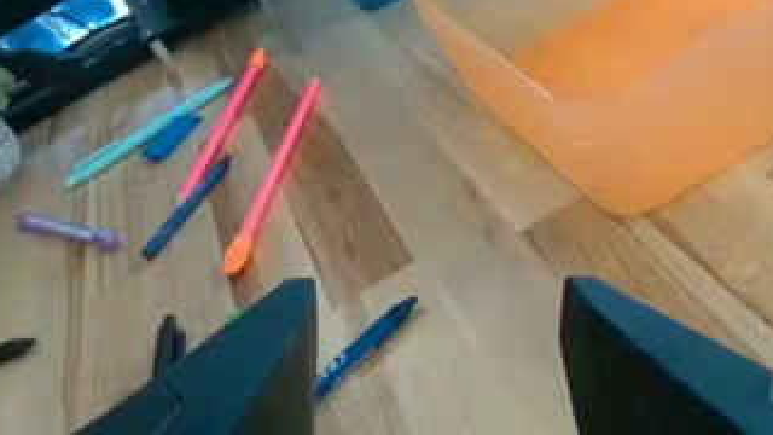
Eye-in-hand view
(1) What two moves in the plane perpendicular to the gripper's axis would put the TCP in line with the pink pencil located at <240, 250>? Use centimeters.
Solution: To line the gripper up with the pink pencil located at <240, 250> in its own frame, it should move 8.3 centimeters left and 12.6 centimeters down.
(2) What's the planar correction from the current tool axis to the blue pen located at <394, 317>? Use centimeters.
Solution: To line the gripper up with the blue pen located at <394, 317> in its own frame, it should move 0.3 centimeters left and 11.6 centimeters down.
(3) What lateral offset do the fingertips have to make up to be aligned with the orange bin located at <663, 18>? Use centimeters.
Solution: It comes to 14.5 centimeters right.
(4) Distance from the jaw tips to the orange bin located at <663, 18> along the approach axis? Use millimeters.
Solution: 332 millimeters.
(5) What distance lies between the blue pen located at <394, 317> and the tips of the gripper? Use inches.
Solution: The blue pen located at <394, 317> is 8.9 inches away.
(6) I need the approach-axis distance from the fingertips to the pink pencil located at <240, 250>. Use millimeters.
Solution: Roughly 276 millimeters ahead of the tips.
